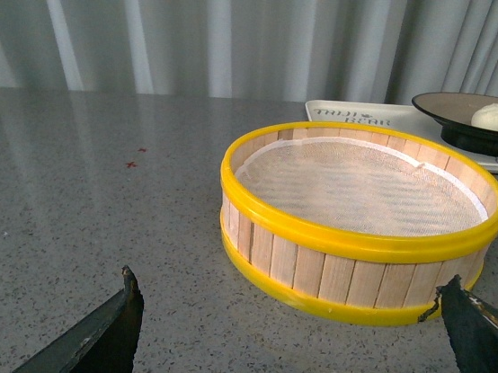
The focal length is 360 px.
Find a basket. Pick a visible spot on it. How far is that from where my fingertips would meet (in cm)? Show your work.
Where the fingertips would meet: at (288, 296), depth ~ 10.2 cm
Basket: at (338, 273), depth ~ 21.8 cm
Forward = object depth - fingertip depth = 21.8 - 10.2 = 11.6 cm
Right of the fingertips ~ 4.1 cm
Down from the fingertips ~ 1.0 cm
Straight-line distance = sqrt(forward**2 + right**2 + down**2) = sqrt(11.6**2 + 4.1**2 + 1.0**2) = 12.3 cm
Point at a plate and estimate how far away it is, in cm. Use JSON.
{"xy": [451, 110], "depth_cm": 55.6}
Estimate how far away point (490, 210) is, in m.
0.262
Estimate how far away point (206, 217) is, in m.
0.337
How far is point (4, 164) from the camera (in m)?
0.417
